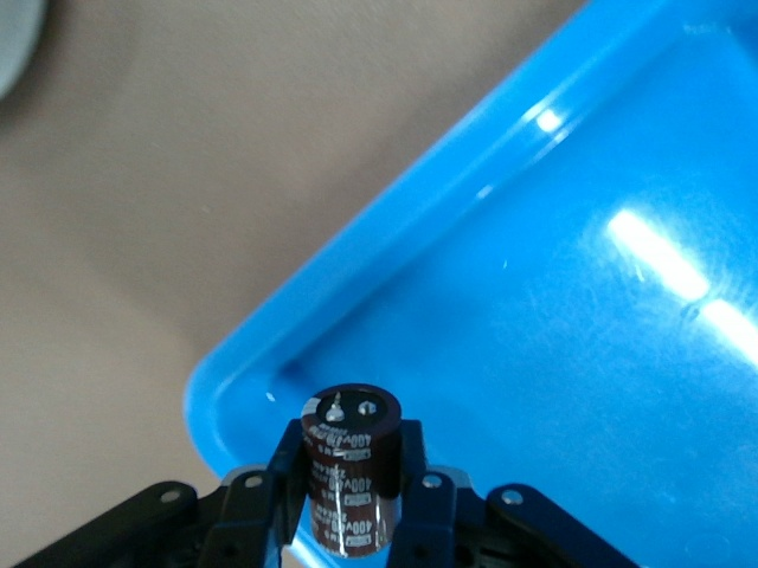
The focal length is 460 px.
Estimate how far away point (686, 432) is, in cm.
17.4
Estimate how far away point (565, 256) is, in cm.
16.4
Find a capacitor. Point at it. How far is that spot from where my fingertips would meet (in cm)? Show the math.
Where the fingertips would meet: pixel (354, 462), depth ≈ 16.4 cm
Capacitor: pixel (351, 420), depth ≈ 13.3 cm
Ahead = object depth - fingertip depth = 13.3 - 16.4 = -3.1 cm
Right of the fingertips ≈ 0.1 cm
Down from the fingertips ≈ -2.4 cm
Total distance = √(ahead² + right² + down²) = √((-3.1)² + 0.1² + (-2.4)²) = 3.9 cm
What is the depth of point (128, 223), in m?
0.20
